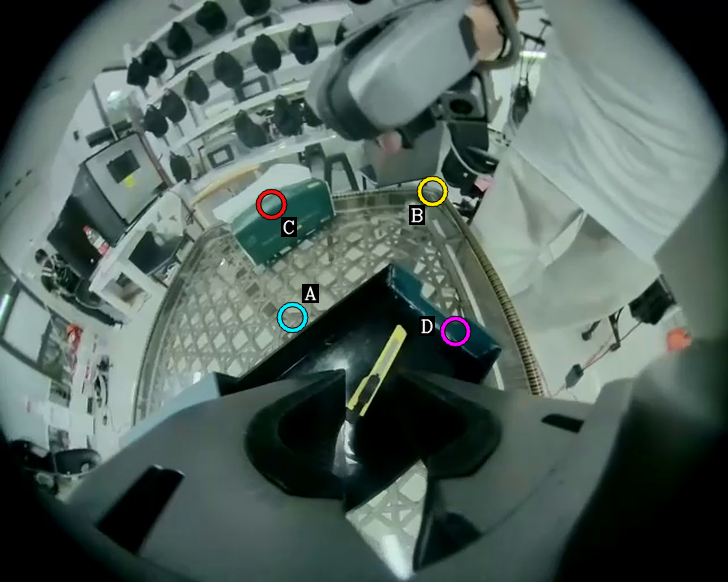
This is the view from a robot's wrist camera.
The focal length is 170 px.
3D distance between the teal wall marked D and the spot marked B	322 millimeters.
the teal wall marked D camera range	158 millimeters.
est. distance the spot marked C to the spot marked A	166 millimeters.
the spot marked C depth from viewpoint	215 millimeters.
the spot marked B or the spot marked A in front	The spot marked A.
